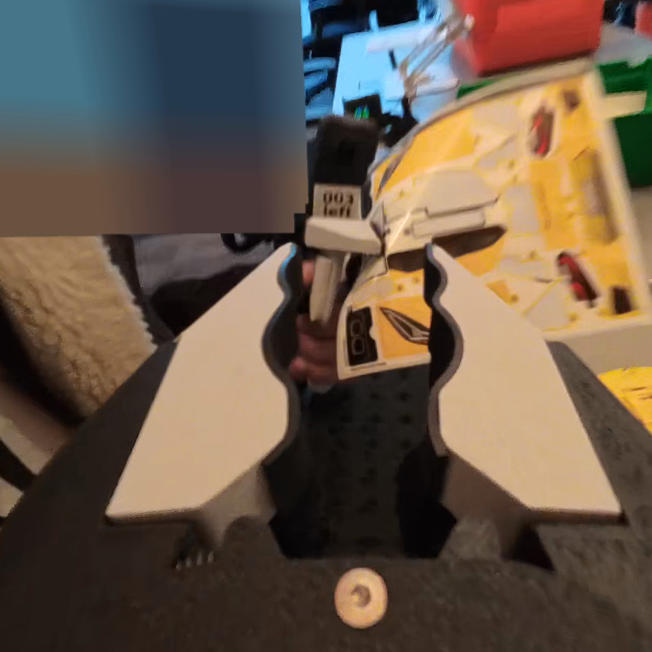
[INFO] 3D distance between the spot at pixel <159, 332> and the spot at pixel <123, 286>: 5 centimetres
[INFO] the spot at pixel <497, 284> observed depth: 17 centimetres
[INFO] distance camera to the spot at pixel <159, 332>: 30 centimetres
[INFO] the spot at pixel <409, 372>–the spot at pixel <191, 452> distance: 31 centimetres
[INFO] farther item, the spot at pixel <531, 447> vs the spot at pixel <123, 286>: the spot at pixel <123, 286>
